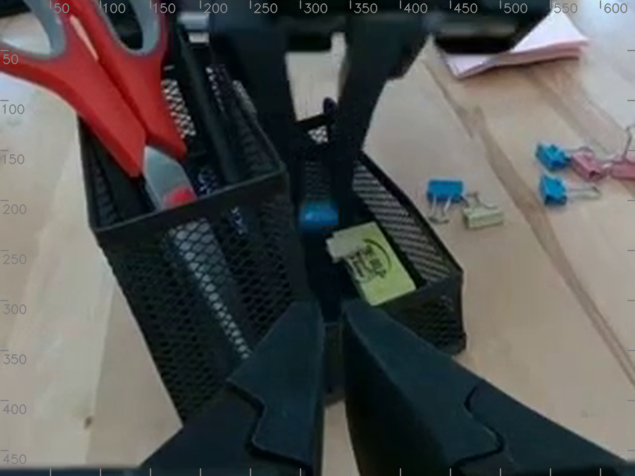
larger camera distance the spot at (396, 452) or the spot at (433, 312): the spot at (433, 312)
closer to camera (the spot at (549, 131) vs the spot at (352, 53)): the spot at (352, 53)
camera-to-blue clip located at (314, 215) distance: 266 mm
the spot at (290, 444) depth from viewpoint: 62 mm
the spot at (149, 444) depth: 232 mm
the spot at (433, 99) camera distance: 388 mm
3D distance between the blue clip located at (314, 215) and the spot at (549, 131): 151 mm
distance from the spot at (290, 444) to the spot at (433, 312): 177 mm
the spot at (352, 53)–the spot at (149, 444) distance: 163 mm
